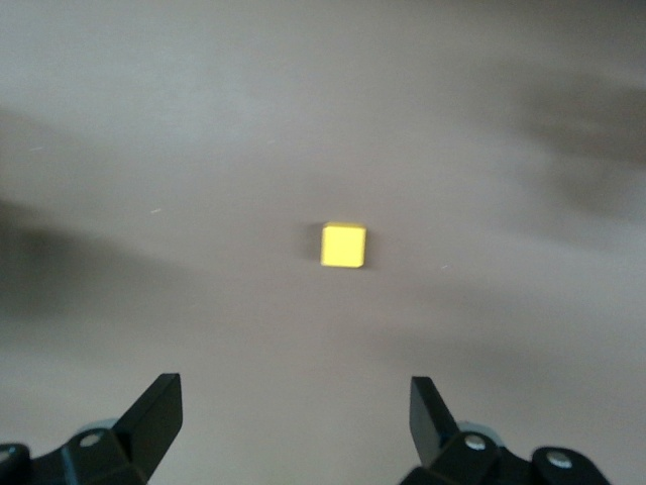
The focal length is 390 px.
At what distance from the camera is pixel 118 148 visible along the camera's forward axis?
1.749 feet

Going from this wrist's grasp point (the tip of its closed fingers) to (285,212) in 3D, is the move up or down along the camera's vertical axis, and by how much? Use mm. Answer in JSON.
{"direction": "up", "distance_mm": 103}

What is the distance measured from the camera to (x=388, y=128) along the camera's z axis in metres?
0.509

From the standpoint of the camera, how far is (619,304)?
0.533 meters

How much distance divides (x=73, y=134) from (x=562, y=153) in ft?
2.155

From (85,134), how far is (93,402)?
407 mm

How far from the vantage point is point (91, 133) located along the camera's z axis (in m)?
0.532

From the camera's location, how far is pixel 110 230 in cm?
55.5

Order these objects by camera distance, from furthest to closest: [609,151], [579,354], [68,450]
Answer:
[579,354] > [609,151] > [68,450]

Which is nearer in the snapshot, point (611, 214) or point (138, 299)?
point (611, 214)

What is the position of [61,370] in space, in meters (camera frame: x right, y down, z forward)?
(-0.410, 0.196, 0.600)

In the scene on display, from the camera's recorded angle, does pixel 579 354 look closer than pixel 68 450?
No

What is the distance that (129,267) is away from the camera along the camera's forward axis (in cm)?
56.3

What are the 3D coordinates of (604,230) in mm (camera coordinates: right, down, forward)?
(372, -18, 517)

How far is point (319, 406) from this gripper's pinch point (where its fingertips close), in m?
0.461

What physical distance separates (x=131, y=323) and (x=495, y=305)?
1.733 feet

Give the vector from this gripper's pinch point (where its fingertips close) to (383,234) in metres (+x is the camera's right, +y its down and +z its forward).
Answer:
(0.089, -0.072, 0.371)

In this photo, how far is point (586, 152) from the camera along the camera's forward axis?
50.0 centimetres

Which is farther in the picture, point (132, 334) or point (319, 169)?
point (132, 334)

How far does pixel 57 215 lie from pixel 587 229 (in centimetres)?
73.8

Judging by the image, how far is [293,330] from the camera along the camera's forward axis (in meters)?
0.567

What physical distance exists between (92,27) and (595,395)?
858mm

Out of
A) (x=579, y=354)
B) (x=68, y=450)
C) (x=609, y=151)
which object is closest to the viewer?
(x=68, y=450)

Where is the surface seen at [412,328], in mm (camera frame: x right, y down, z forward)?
(124, 121, 557)

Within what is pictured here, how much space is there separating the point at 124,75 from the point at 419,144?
1.317ft

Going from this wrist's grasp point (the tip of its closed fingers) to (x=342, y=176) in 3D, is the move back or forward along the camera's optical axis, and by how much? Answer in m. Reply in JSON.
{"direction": "forward", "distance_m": 0.360}

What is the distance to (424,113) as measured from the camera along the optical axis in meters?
0.503
